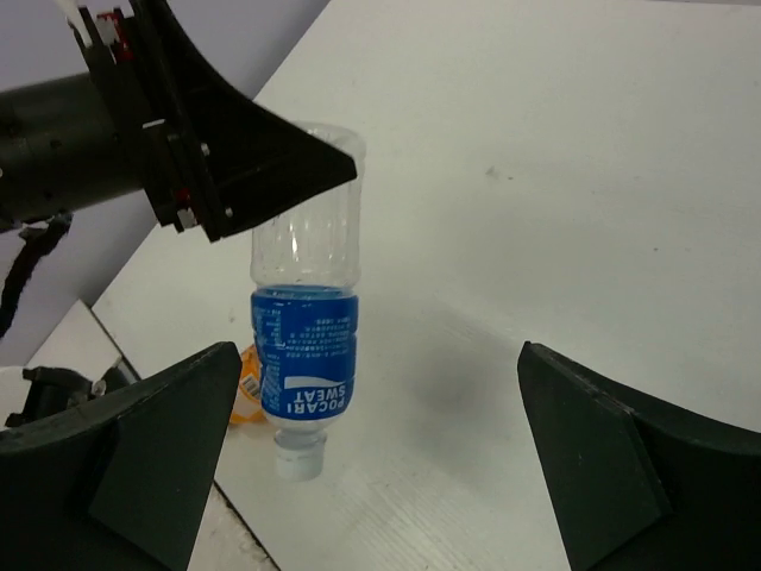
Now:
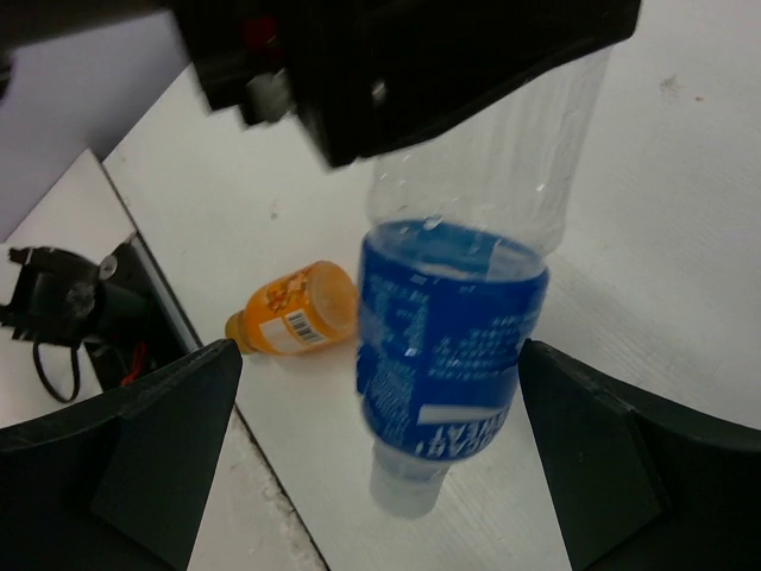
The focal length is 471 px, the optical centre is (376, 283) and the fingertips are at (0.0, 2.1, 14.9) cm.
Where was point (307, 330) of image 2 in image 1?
[257, 390]
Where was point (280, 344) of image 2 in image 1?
[240, 409]
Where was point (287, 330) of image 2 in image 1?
[243, 394]
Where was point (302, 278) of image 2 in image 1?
[249, 351]
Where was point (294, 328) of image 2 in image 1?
[248, 391]
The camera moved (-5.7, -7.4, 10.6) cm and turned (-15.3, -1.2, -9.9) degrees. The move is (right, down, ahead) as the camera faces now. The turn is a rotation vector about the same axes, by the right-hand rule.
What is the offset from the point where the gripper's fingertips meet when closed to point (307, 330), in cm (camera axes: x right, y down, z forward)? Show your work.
Match in image 1: (257, 390)
Lens distortion: small
With the camera's turn undone = (257, 390) rotated by (15.3, 1.2, 9.9) degrees = (264, 242)
Shift in y = 242 - 330 = -88 px
Pixels from centre = 242 - 283 = -41 px
Depth = (focal length * move down - pixels from centre * move ahead) / shift = (471 * (-7.4) - (-41) * 10.6) / (-88) = (-3485.4 - (-434.6)) / (-88) = -3050.8 / (-88) = 34.7 cm
Right of the camera = (x - centre x) * depth / focal length = (307 - 376) * 34.7 / 471 = -5.1 cm
Down from the camera = (y - centre y) * depth / focal length = (330 - 283) * 34.7 / 471 = 3.5 cm
From the fingertips = (right, down, depth) - fingertips = (-5.1, 3.5, 34.7) - (0.0, 2.1, 14.9) = (-5.1, 1.4, 19.8) cm
Would closing now pinch that exact spot? no
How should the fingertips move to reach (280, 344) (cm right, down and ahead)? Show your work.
Match in image 1: (240, 409)
Lens distortion: small
With the camera's turn undone = (240, 409) rotated by (15.3, 1.2, 9.9) degrees = (246, 257)
Shift in y = 257 - 344 = -87 px
Pixels from centre = 257 - 283 = -26 px
Depth = (focal length * move down - pixels from centre * move ahead) / shift = (471 * (-7.4) - (-26) * 10.6) / (-87) = (-3485.4 - (-275.6)) / (-87) = -3209.8 / (-87) = 36.9 cm
Right of the camera = (x - centre x) * depth / focal length = (280 - 376) * 36.9 / 471 = -7.5 cm
Down from the camera = (y - centre y) * depth / focal length = (344 - 283) * 36.9 / 471 = 4.8 cm
From the fingertips = (right, down, depth) - fingertips = (-7.5, 4.8, 36.9) - (0.0, 2.1, 14.9) = (-7.5, 2.7, 22.0) cm
Would closing now pinch that exact spot? no
